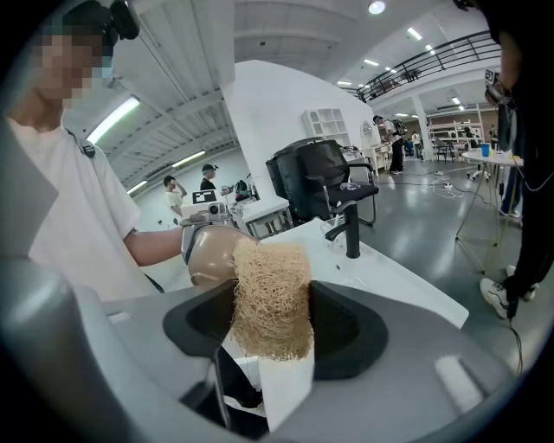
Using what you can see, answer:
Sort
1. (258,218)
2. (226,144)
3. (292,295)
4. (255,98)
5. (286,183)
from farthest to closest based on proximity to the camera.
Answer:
(226,144) > (255,98) > (286,183) > (258,218) > (292,295)

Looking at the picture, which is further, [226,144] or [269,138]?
[226,144]

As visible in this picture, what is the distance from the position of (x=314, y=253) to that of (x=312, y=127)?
301.3cm

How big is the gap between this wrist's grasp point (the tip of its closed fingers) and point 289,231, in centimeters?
59.9

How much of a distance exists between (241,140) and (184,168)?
3.725 m

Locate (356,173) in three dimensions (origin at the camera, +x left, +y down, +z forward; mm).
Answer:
(-1846, -997, 2605)

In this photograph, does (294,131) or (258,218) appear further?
(294,131)

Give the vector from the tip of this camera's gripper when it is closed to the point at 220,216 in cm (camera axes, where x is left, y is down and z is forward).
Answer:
(9.7, -5.4, 13.4)

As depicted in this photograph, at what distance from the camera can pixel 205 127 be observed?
293.7cm

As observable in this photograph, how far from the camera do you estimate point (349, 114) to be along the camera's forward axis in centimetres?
267.6

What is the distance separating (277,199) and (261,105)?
230.8 cm

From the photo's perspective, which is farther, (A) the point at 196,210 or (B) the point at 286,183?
(B) the point at 286,183

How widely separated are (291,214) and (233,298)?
1839 millimetres

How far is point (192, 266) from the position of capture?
114 mm

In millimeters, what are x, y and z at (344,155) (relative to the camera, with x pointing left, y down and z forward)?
(-1485, -1330, 2457)

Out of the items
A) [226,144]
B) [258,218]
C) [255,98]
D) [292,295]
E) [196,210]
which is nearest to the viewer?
[292,295]

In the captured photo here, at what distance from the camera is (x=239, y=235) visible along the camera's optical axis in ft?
0.438

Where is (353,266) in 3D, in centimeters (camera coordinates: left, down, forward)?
(-23.8, 15.0, 34.7)

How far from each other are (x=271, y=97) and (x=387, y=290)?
3.460 metres

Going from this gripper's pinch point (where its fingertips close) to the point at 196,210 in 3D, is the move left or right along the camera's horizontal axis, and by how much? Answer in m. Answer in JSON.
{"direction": "left", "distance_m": 0.146}

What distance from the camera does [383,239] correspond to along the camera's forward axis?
102.9cm

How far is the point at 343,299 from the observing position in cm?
6.1

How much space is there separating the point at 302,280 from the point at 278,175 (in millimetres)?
2017

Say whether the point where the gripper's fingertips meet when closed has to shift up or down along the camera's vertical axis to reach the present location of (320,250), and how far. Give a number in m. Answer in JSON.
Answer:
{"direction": "down", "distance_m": 0.074}

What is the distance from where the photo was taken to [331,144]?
1328mm

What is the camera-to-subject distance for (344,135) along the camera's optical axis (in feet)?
8.858

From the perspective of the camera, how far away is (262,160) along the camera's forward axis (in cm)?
185.5
